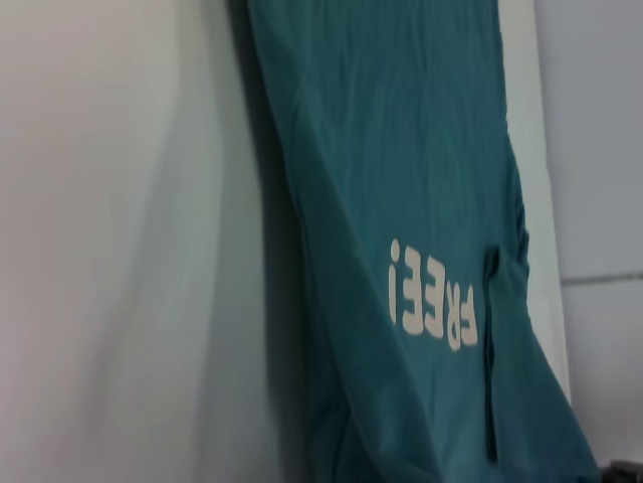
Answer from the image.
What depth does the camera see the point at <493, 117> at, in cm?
64 centimeters

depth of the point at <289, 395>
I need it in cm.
26 centimeters

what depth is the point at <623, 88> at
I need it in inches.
37 inches

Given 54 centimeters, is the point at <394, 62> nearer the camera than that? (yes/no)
Yes

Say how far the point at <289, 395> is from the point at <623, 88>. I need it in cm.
89 centimeters

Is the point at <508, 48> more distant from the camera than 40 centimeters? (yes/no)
Yes

